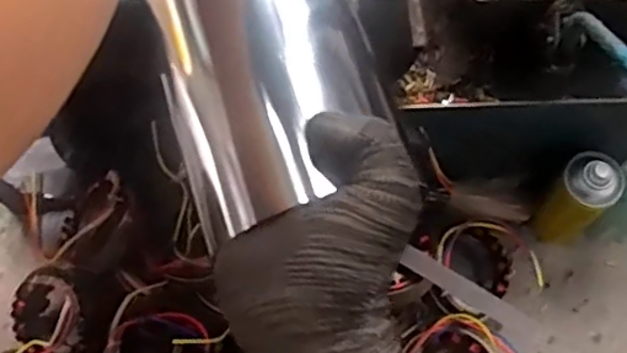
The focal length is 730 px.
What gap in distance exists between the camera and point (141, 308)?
2.566 ft

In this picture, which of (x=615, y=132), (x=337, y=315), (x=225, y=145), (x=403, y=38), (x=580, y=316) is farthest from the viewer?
(x=580, y=316)

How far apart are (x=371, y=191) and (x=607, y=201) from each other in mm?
527

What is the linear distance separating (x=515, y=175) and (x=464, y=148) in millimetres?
113

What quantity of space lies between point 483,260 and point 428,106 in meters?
0.262

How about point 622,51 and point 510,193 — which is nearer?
point 622,51

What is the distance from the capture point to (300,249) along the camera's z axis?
1.024 ft

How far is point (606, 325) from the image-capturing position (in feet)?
2.814

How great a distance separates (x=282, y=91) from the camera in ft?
1.261

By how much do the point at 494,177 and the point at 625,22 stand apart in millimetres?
276

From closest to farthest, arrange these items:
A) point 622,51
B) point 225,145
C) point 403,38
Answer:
point 225,145 → point 622,51 → point 403,38

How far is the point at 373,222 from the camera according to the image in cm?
30.4

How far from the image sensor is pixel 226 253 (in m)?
0.347

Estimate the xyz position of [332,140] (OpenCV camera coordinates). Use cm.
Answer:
(0.9, -1.6, 32.4)

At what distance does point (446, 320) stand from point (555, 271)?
0.556 feet

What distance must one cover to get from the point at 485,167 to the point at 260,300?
56.2 cm

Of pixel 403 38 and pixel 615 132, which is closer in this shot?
pixel 403 38

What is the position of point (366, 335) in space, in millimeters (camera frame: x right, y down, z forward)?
(23, 68, 311)

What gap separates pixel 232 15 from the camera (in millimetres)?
391

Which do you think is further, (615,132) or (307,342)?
(615,132)

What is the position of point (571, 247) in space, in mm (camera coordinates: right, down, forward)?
(315, 87, 874)

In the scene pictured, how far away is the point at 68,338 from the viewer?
2.687 ft

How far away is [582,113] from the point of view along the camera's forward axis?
79.0 centimetres
